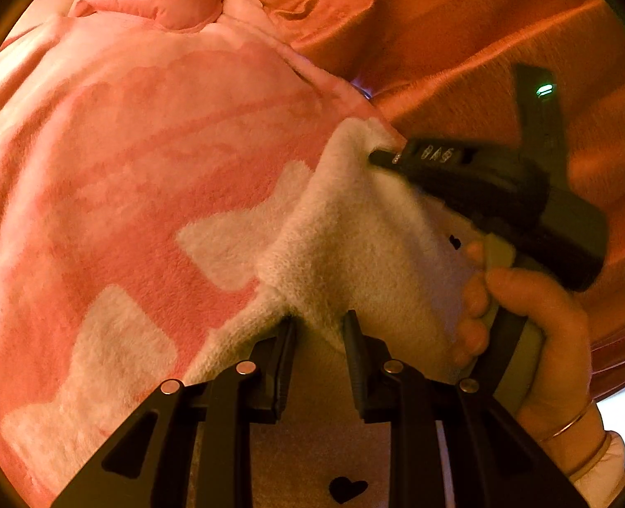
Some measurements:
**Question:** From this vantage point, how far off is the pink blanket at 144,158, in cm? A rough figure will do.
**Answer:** I'd estimate 10 centimetres.

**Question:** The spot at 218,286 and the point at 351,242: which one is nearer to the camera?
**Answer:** Closer: the spot at 218,286

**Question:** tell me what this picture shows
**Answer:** a two-jawed black gripper reaches toward soft, fuzzy fabric on a bed-like surface under warm light, while a person's hand is in view on the right.

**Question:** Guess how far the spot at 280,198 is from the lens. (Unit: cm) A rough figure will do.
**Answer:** It's about 14 centimetres away.

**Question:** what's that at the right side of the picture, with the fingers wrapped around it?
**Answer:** it's a handheld device with a black body and a greyish-green handle.

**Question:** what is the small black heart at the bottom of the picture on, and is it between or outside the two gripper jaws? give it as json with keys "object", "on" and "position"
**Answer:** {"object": "black heart", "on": "cream fuzzy fabric", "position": "between the gripper jaws"}

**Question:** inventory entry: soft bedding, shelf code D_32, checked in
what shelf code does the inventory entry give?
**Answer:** shelf code D_32

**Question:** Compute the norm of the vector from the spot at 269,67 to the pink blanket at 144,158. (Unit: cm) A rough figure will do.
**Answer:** I'd say 17 centimetres.

